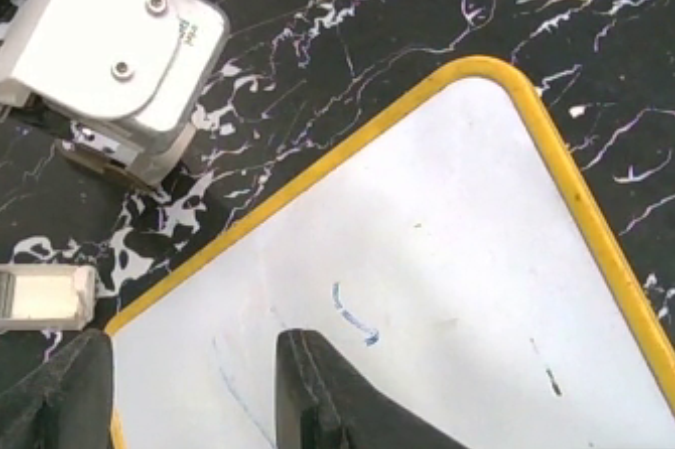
Find the left/right offset of the whiteboard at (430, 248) relative to the tips of the gripper. In millimetres, please. Return JSON. Use signs: + is right. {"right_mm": 65}
find the forward offset of the whiteboard from the fingertips along the approach axis
In millimetres, please. Return JSON. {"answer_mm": 65}
